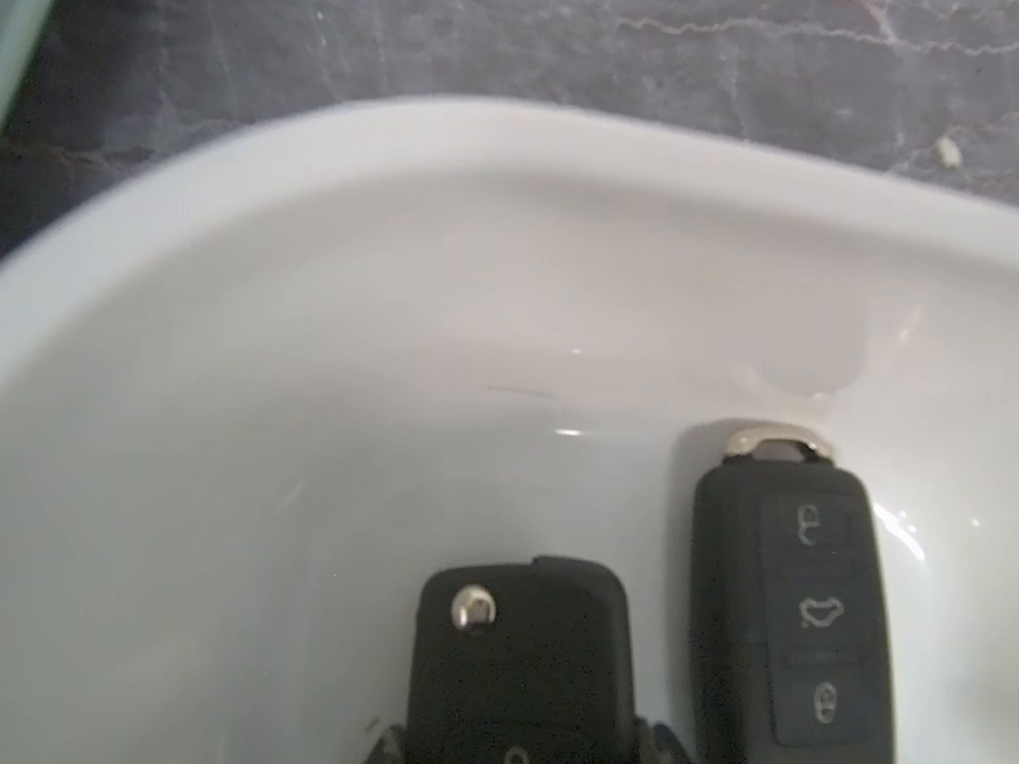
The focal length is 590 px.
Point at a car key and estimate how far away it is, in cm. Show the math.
Pixel: (518, 731)
Edges: (405, 746), (634, 749)
Size in pixels = sqrt((634 - 405)^2 + (749 - 746)^2) = 229 px
Real size ≈ 3.2 cm
Distance from the camera = focal length * real size / size in pixels = 590 * 3.2 / 229 = 8.2 cm
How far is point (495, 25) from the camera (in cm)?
12.1
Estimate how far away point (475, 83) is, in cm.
11.9
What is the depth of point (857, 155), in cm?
13.6
